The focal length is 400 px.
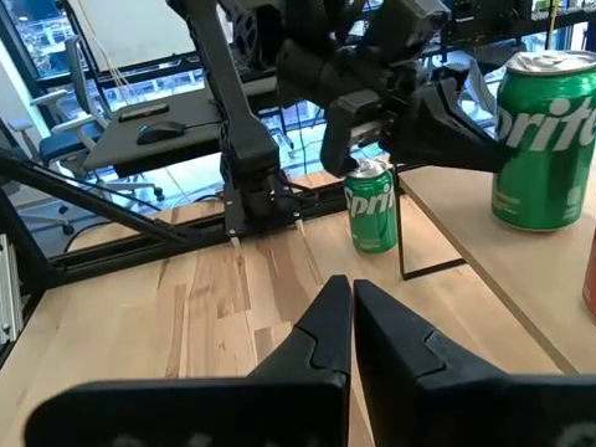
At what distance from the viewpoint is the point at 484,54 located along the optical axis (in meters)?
2.34

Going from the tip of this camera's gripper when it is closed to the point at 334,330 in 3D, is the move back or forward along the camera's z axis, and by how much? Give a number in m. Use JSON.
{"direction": "back", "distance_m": 0.036}

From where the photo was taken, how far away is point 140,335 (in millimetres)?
519

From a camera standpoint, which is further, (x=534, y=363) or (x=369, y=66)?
(x=534, y=363)

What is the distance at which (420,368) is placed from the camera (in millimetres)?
60

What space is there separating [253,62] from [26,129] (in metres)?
3.01

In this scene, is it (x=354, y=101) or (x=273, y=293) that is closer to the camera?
(x=354, y=101)

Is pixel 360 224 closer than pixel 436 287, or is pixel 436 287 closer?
pixel 436 287

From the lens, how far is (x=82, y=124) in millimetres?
2591

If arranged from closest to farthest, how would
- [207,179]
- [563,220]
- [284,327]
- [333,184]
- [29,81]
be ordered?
1. [563,220]
2. [284,327]
3. [333,184]
4. [207,179]
5. [29,81]

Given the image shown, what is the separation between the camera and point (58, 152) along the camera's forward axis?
262.3 cm

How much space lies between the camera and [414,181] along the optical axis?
1.364ft

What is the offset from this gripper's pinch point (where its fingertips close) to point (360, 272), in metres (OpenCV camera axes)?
(0.068, 0.047, 0.429)

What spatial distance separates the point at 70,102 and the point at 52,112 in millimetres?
138

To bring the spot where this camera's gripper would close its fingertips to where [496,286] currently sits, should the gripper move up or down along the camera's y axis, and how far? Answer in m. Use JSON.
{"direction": "down", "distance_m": 0.025}

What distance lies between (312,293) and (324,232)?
142mm

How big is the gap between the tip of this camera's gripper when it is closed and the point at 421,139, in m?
0.22

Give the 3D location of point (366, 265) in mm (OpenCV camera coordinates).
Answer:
(96, 57, 550)

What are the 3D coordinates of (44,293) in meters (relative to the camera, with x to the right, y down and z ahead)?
(-0.396, 0.110, 0.648)

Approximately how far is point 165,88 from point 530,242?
3.13 meters

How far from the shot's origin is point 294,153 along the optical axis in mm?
3187

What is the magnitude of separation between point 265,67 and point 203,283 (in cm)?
32.8

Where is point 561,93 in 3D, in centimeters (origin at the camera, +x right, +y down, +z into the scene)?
(16.6, -8.2, 24.2)

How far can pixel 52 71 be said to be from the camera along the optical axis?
3153 millimetres

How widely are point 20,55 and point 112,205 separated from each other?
3209 mm

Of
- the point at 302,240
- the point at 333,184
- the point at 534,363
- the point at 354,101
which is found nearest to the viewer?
the point at 354,101

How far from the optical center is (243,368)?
17.30 inches
